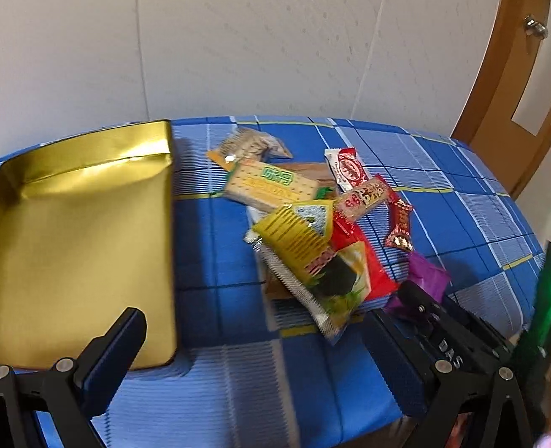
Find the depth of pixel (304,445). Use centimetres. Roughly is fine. 13cm
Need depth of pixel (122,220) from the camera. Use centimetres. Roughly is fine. 24cm
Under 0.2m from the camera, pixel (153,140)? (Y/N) N
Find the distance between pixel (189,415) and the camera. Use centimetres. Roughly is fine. 14cm
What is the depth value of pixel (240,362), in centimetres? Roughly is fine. 17cm
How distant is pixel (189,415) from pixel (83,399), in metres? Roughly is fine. 0.12m
